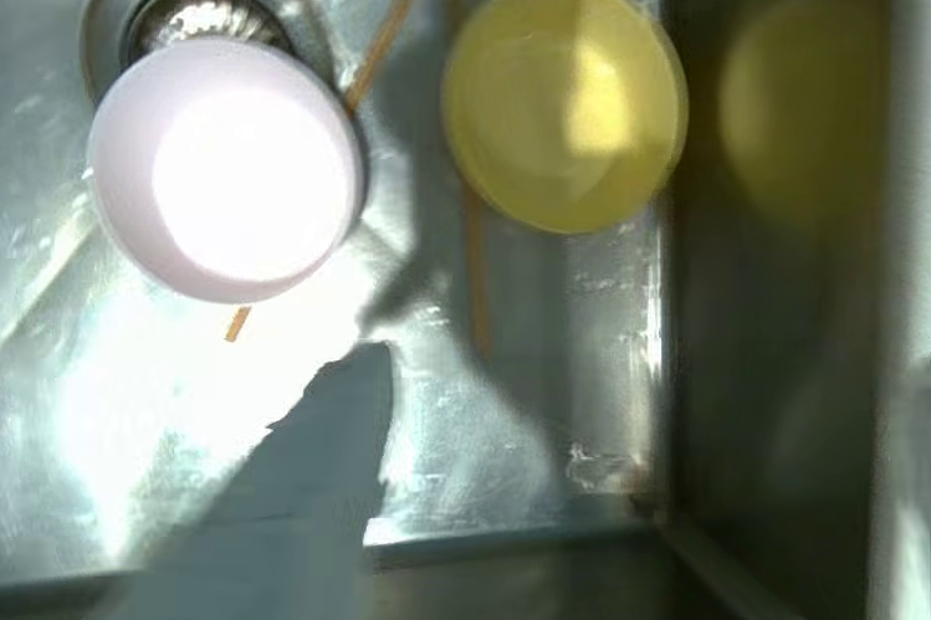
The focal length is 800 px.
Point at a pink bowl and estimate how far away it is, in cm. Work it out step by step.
Pixel: (224, 167)
Endpoints: (131, 260), (316, 74)
Span in the image = sqrt((316 - 131)^2 + (260 - 74)^2) = 262 px
Actual span: about 12.4 cm
Depth = focal length * actual span / span in the image = 800 * 12.4 / 262 = 37.9 cm
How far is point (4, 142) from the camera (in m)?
0.38
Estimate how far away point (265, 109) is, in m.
0.39
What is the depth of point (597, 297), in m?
0.46
